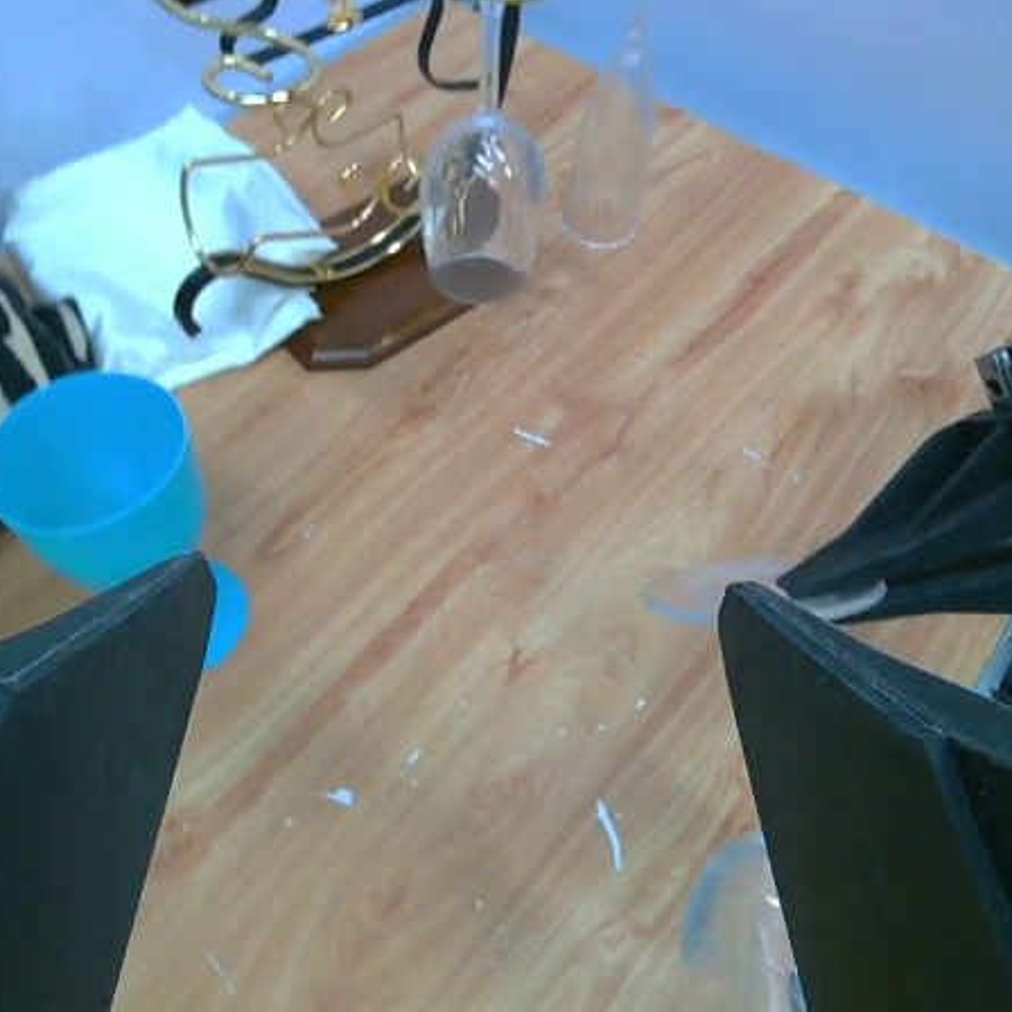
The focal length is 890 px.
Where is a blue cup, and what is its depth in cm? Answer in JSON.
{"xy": [89, 475], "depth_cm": 41.8}
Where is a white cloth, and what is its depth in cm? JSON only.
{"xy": [96, 227], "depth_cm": 64.9}
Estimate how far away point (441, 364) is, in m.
0.61
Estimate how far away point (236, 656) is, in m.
0.49
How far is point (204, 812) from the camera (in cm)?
44.3
